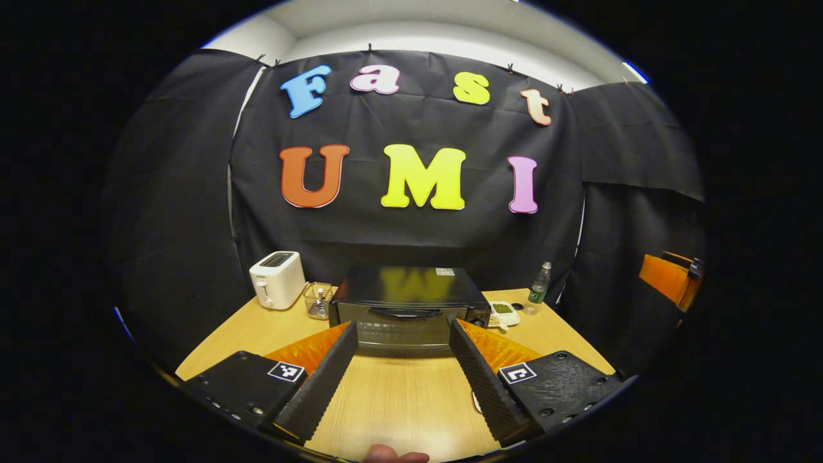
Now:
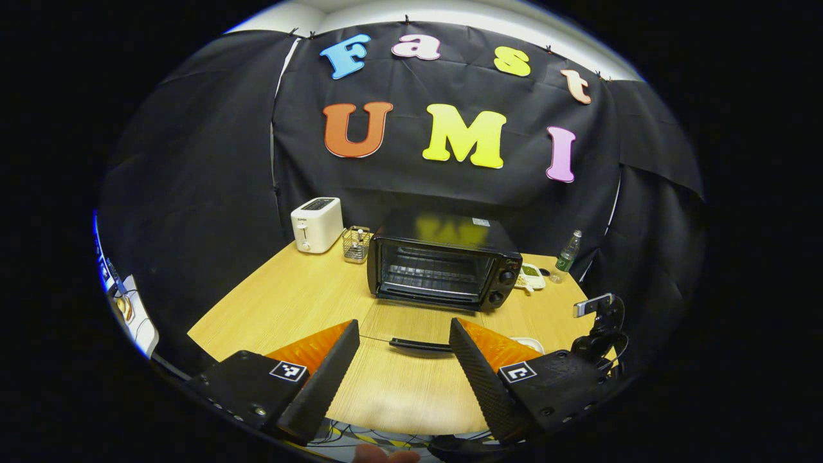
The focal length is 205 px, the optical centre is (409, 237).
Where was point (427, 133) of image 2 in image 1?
[385, 178]
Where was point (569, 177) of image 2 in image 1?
[533, 208]
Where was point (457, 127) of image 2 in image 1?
[415, 168]
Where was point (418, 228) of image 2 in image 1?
[381, 283]
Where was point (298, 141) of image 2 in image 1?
[255, 188]
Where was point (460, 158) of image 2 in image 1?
[420, 203]
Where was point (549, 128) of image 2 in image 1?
[510, 159]
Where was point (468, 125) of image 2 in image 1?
[426, 165]
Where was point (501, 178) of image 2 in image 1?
[463, 219]
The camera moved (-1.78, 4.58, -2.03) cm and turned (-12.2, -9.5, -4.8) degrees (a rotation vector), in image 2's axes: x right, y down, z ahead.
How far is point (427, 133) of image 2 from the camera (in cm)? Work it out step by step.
Match in image 1: (385, 178)
Lens distortion: too large to triangulate
Depth by eye ≈ 70.8 cm
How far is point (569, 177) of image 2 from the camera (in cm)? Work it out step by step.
Match in image 1: (533, 208)
Lens distortion: too large to triangulate
Depth by eye ≈ 65.1 cm
